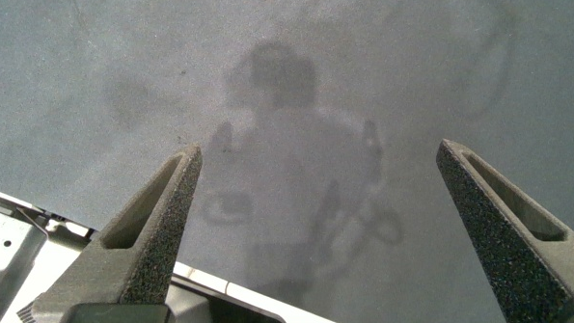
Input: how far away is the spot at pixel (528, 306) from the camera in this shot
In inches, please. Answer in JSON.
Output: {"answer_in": 2.9}
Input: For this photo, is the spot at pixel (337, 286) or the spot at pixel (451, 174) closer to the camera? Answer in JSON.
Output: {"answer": "spot at pixel (451, 174)"}
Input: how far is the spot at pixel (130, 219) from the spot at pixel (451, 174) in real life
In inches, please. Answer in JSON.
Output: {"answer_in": 4.2}
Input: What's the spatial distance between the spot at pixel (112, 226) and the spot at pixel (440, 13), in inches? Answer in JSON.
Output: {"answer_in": 8.8}
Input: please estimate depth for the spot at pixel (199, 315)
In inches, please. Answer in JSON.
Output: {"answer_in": 13.5}
